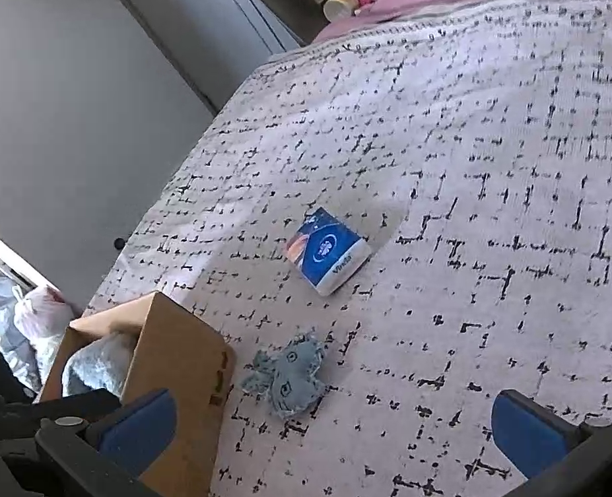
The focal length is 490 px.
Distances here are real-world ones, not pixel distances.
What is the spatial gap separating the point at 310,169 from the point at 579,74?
0.995ft

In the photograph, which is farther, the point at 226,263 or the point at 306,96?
the point at 306,96

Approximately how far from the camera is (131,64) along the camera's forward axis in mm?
1643

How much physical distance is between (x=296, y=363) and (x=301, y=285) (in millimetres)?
94

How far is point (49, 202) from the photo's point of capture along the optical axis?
1446 millimetres

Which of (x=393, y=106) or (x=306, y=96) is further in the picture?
(x=306, y=96)

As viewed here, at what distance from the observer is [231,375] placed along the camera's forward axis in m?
0.404

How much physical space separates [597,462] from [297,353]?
11.23 inches

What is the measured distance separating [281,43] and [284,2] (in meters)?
0.615

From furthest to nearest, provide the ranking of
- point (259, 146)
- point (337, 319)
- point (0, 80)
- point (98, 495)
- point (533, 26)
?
1. point (0, 80)
2. point (259, 146)
3. point (533, 26)
4. point (337, 319)
5. point (98, 495)

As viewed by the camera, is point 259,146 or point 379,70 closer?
point 379,70

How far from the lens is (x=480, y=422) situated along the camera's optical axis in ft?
0.838

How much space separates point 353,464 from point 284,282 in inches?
7.63

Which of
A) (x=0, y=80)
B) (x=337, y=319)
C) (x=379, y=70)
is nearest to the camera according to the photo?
(x=337, y=319)

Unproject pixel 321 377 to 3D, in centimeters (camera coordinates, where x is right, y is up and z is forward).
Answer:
(1.1, -9.2, 34.1)

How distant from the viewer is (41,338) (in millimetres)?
1453

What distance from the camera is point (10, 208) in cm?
134.7

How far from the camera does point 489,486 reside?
0.749 ft

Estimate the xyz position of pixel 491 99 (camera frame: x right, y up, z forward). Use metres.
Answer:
(0.174, 0.144, 0.431)

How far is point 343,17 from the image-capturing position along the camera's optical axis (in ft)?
2.999

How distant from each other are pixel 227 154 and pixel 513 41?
412mm

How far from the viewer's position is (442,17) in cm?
60.9

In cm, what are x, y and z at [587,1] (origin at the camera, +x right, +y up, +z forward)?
(31.9, 29.2, 45.0)
